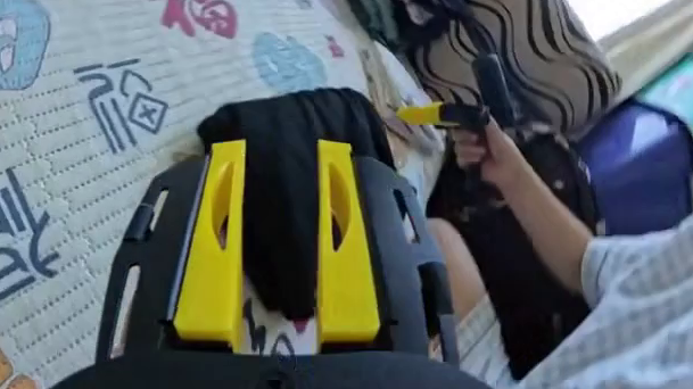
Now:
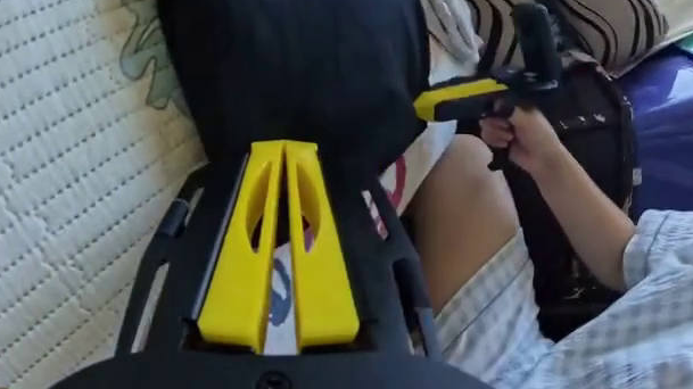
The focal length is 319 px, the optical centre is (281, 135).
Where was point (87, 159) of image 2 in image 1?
hidden
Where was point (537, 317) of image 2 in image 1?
[507, 366]
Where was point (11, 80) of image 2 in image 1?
[107, 218]
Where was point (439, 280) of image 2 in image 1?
hidden
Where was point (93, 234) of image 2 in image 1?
hidden
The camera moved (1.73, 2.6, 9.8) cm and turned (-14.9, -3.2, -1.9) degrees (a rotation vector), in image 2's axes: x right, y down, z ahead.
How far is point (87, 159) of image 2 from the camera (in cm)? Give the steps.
In image 1: hidden, so can't triangulate
Depth by eye ≈ 14.2 cm
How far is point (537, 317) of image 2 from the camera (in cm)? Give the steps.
In image 1: (507, 366)
Lens distortion: too large to triangulate
Depth by eye ≈ 31.4 cm
